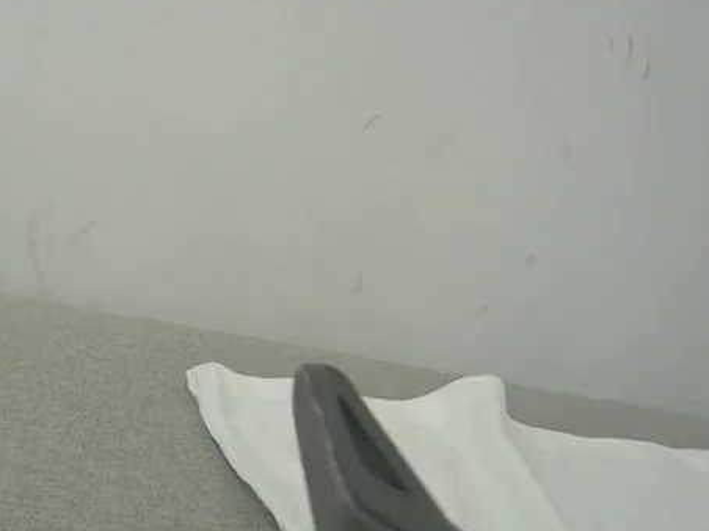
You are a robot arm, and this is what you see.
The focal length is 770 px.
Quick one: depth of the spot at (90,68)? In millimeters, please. 530 millimeters
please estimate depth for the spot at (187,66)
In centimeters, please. 54.2 centimeters
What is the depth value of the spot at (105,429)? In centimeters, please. 33.0 centimeters
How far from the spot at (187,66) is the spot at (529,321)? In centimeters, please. 34.9 centimeters
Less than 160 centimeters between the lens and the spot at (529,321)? yes
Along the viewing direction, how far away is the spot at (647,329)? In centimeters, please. 70.3 centimeters
